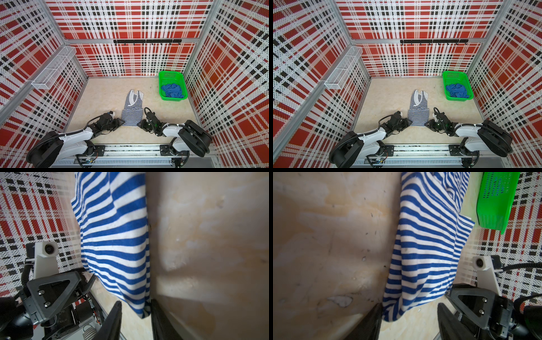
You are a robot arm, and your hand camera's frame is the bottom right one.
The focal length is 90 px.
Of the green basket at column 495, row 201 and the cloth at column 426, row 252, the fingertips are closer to the cloth.
